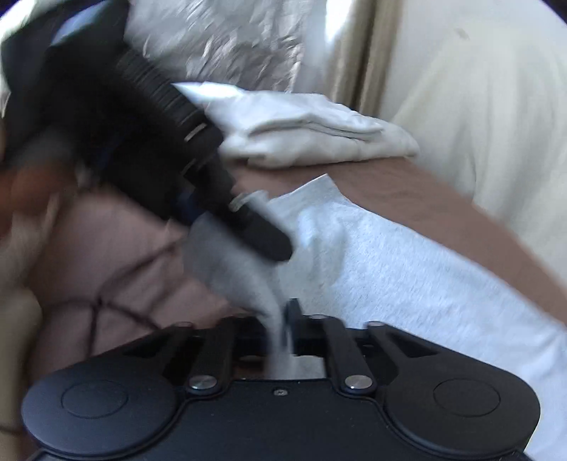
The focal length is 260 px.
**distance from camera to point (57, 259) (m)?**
0.191 meters

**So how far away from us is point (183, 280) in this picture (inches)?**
8.0 inches

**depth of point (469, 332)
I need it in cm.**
17.7 centimeters

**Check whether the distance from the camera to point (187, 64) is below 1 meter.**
yes

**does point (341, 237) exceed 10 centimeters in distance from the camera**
yes

